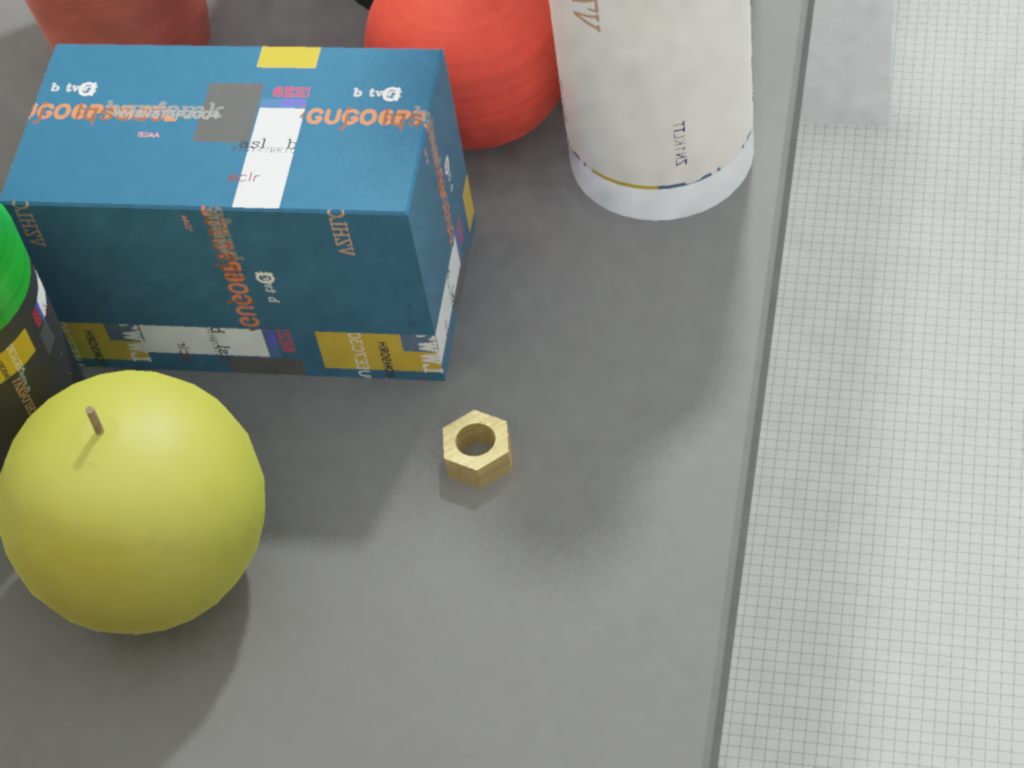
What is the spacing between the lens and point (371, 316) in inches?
24.59

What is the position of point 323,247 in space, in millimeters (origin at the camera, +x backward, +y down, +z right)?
(-601, -39, -55)

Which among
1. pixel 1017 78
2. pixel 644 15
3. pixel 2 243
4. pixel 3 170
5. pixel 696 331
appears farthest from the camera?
pixel 1017 78

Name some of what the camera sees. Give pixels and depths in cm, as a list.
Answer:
- nut [473, 434]: 62.8 cm

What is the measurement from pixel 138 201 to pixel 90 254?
0.099ft

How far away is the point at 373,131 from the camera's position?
0.605 meters

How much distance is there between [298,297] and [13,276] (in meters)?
0.089

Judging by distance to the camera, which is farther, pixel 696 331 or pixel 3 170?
pixel 3 170

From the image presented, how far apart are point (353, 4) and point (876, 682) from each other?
0.740 m

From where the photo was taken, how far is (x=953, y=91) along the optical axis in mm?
1654

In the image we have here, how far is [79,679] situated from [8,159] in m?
0.216

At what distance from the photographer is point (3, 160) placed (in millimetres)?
727

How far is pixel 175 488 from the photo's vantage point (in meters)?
0.558

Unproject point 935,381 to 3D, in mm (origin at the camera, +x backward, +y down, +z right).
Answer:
(-1487, -2, 303)

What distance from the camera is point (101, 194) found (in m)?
0.602

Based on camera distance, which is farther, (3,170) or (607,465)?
(3,170)

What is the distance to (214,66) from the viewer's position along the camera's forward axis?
24.75 inches

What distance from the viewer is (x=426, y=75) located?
616mm
